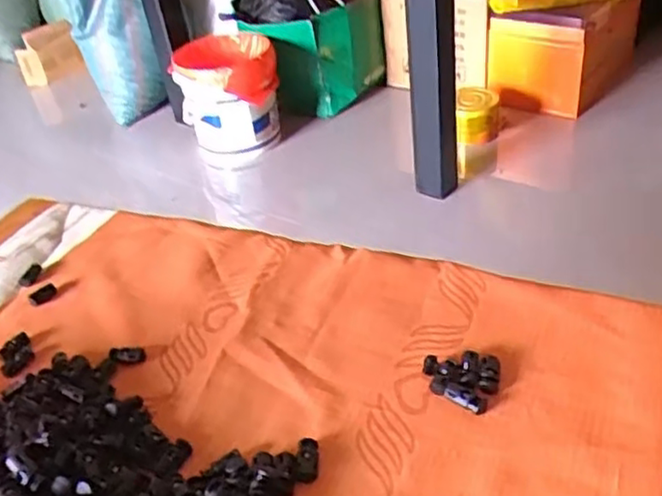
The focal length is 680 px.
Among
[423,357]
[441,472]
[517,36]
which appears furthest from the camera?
[517,36]

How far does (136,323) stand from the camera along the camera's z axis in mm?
562

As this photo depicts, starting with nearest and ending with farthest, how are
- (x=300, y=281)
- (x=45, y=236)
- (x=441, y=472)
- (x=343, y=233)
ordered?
(x=441, y=472), (x=300, y=281), (x=45, y=236), (x=343, y=233)

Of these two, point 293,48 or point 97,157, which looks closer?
point 293,48

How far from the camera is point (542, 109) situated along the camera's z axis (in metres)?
1.901

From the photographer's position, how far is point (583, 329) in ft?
1.614

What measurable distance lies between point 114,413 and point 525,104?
5.311ft

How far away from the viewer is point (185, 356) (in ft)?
1.721

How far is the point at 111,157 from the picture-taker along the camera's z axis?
1969 mm

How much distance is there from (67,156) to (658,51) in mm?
1827

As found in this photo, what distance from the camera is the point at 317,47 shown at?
70.22 inches

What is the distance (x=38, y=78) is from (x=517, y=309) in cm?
223.2

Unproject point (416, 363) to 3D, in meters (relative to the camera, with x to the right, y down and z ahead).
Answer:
(0.061, 0.082, 0.485)

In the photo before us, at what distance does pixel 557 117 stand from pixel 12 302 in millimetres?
1516

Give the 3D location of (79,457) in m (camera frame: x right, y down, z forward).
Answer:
(-0.157, 0.131, 0.424)

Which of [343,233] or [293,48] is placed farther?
[343,233]

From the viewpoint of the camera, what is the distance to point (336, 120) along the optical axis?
6.244ft

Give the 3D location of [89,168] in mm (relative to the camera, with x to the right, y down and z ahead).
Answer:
(-712, -236, 2001)

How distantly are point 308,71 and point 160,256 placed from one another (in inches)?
50.60

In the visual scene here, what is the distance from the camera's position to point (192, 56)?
1.750 meters

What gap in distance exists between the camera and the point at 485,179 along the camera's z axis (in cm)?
189.1

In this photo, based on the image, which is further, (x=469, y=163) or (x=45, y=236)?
(x=469, y=163)

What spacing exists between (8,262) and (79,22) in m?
1.557
